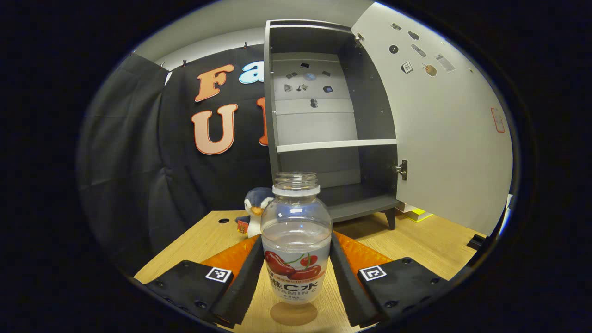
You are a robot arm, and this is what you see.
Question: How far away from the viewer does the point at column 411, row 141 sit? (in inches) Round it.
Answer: 11

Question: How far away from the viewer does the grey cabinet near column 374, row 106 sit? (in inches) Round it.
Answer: 17

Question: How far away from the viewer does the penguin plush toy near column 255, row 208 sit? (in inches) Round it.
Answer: 15

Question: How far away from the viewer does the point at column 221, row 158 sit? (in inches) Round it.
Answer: 30

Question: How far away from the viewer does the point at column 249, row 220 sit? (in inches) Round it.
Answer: 16

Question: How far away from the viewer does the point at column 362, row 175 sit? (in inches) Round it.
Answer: 24

